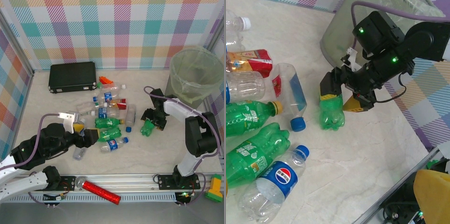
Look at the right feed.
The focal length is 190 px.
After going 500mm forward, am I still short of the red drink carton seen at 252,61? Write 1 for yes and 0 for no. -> 0
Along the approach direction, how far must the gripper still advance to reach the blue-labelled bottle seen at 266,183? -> 14.1cm
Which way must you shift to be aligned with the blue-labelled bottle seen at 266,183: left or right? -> left
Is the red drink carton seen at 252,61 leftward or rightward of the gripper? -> left
